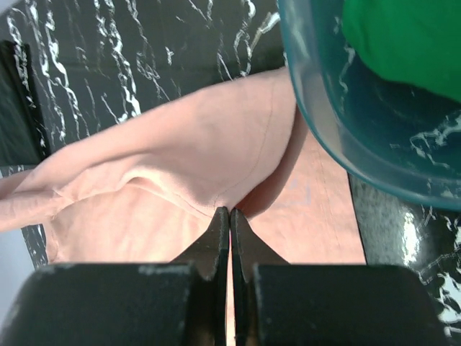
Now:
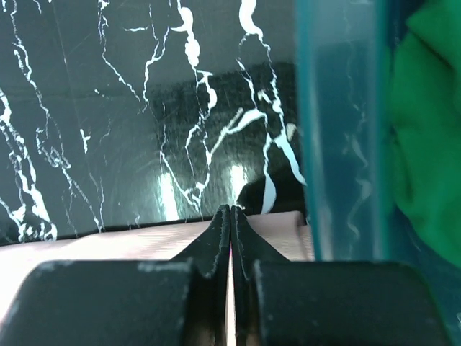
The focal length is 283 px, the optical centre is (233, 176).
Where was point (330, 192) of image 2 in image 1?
[326, 61]
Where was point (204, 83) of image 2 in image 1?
[246, 0]
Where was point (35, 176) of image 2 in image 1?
[135, 88]
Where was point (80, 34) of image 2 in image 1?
out of view
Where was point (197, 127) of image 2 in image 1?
[242, 31]
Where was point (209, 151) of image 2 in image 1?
[250, 47]
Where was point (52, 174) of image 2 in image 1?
[147, 85]
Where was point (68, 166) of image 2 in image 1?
[157, 76]
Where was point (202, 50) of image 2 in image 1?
out of view
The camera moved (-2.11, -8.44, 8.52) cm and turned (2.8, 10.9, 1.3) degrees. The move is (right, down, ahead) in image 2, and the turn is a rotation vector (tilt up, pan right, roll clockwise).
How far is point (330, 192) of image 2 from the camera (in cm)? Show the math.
Same point in image 1: (326, 61)
Lens distortion: small
With the camera's turn undone = (326, 61) rotated by (-2.8, -10.9, -1.3) degrees = (266, 80)
Parallax in y = 80 − 192 = -112 px
Pixels from centre = 80 − 176 = -96 px
Depth = (focal length × move down − pixels from centre × move ahead) / parallax = (283 × (-8.44) − (-96) × 8.52) / (-112) = (-2388.52 − (-817.92)) / (-112) = -1570.6 / (-112) = 14.0 cm
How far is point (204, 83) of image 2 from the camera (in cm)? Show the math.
Same point in image 1: (246, 0)
Lens distortion: small
With the camera's turn undone = (246, 0) rotated by (-2.8, -10.9, -1.3) degrees = (188, 17)
Parallax in y = 17 − 83 = -66 px
Pixels from centre = 17 − 176 = -159 px
Depth = (focal length × move down − pixels from centre × move ahead) / parallax = (283 × (-8.44) − (-159) × 8.52) / (-66) = (-2388.52 − (-1354.68)) / (-66) = -1033.84 / (-66) = 15.7 cm
